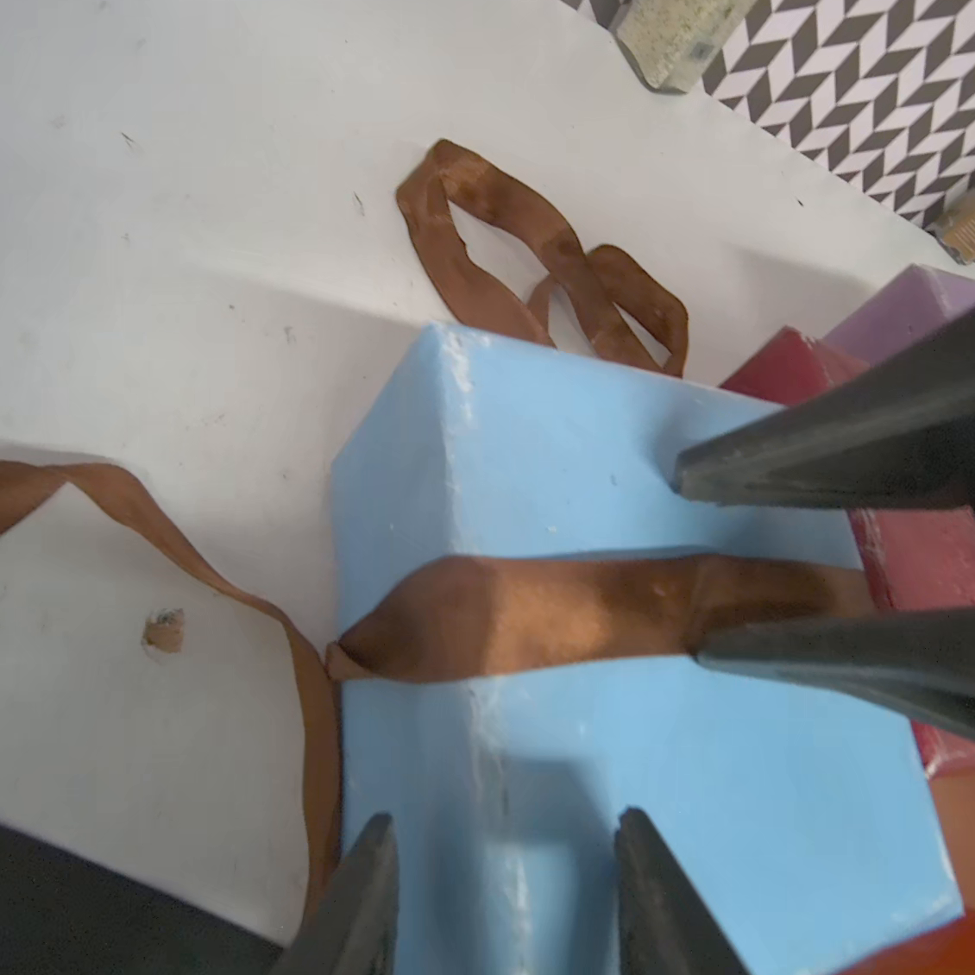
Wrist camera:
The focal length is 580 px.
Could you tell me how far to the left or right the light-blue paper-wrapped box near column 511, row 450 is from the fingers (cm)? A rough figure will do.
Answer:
It's 1 centimeter to the right.
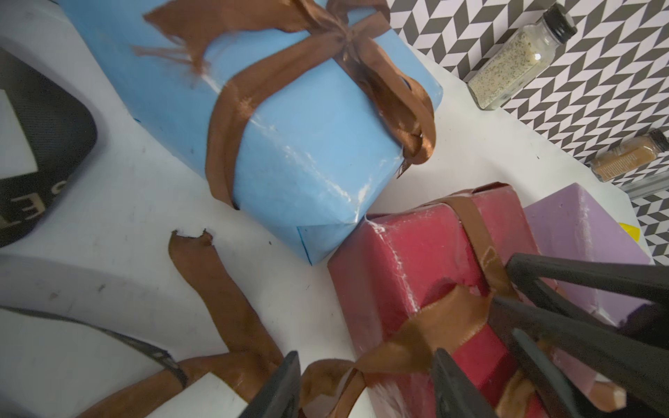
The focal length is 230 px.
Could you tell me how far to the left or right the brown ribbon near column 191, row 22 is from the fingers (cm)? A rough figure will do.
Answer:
It's 6 centimeters to the left.
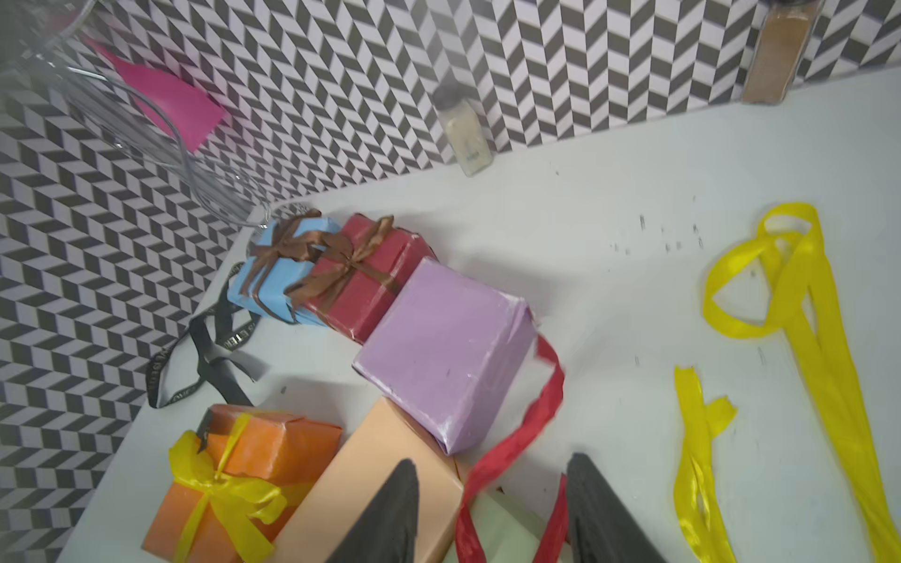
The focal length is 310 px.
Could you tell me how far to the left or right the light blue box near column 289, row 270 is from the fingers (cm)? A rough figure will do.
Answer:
It's 24 centimeters to the left.
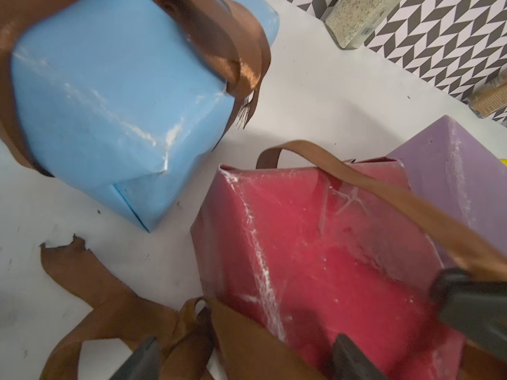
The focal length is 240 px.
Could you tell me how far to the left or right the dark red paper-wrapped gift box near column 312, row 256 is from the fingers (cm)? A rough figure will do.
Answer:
It's 4 centimeters to the right.
